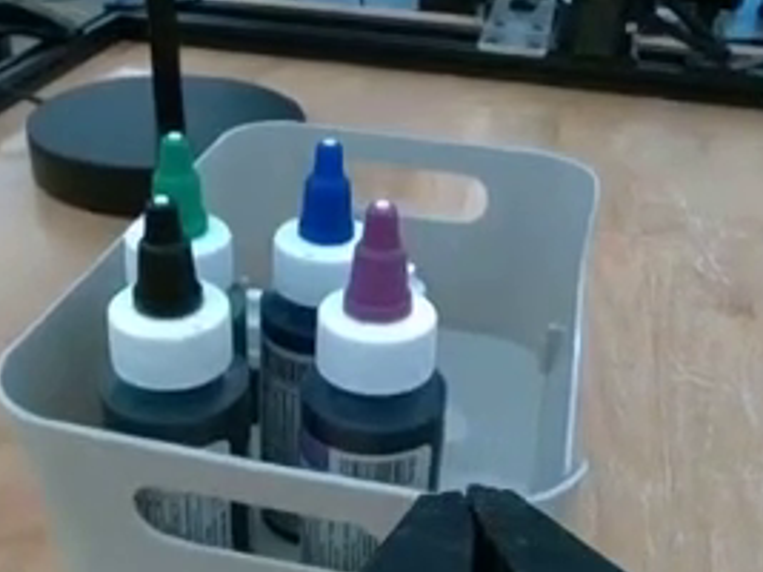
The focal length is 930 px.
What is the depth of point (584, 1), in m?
0.664
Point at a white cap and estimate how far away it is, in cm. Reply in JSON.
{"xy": [172, 353], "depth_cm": 19.7}
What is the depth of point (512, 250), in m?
0.356
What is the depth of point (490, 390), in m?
0.353
